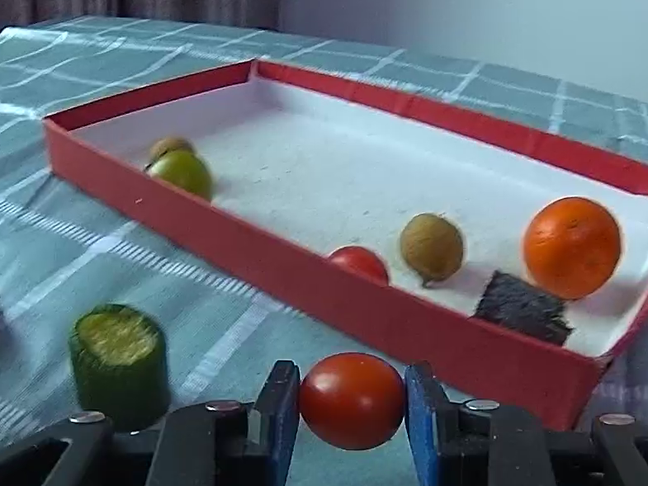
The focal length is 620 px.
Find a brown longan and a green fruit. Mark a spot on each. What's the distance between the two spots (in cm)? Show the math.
Brown longan: at (430, 244), depth ≈ 25.8 cm
Green fruit: at (182, 171), depth ≈ 28.5 cm
Gap in the image plane ≈ 11.8 cm
Depth gap = 28.5 - 25.8 = 2.7 cm
Distance = sqrt(gap in the image plane^2 + depth gap^2) = sqrt(11.8^2 + 2.7^2) = 12.1 cm
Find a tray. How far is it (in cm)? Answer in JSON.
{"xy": [326, 290], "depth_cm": 22.6}
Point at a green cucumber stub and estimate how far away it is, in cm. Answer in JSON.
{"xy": [116, 359], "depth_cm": 17.6}
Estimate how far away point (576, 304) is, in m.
0.258
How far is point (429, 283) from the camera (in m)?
0.266
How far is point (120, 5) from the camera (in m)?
1.103
